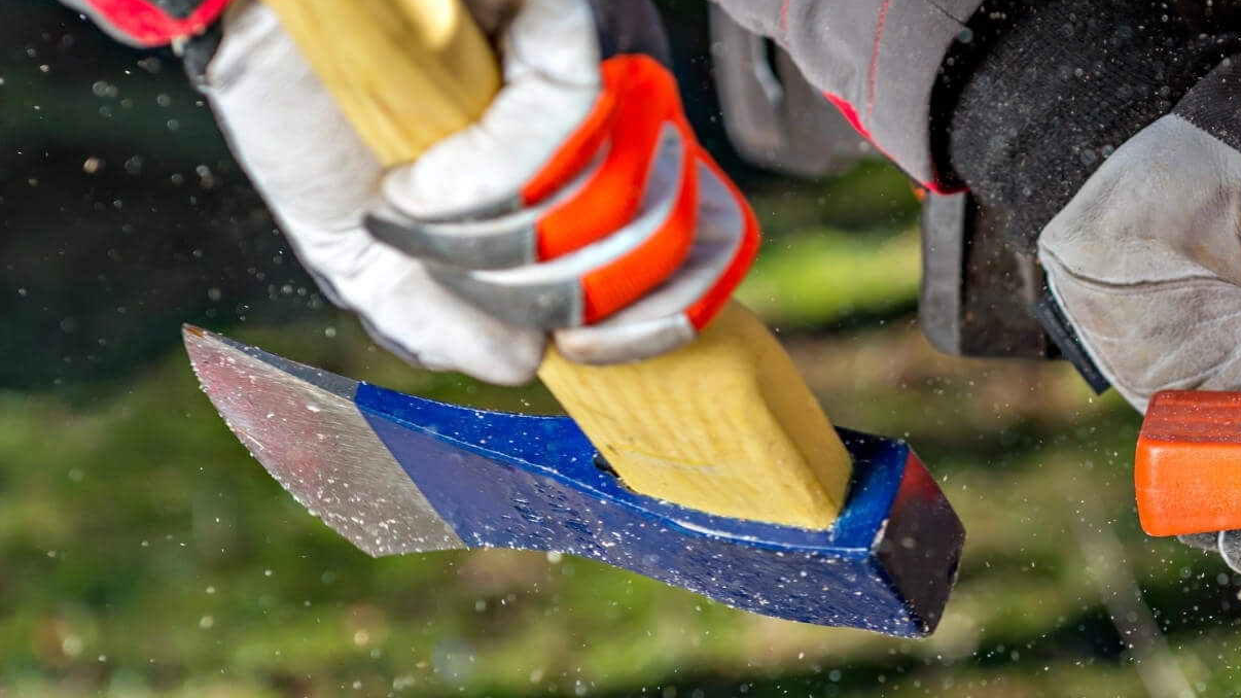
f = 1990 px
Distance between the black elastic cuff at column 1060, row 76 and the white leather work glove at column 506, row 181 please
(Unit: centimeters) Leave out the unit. 19.2
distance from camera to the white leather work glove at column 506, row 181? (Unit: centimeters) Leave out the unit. 56.2
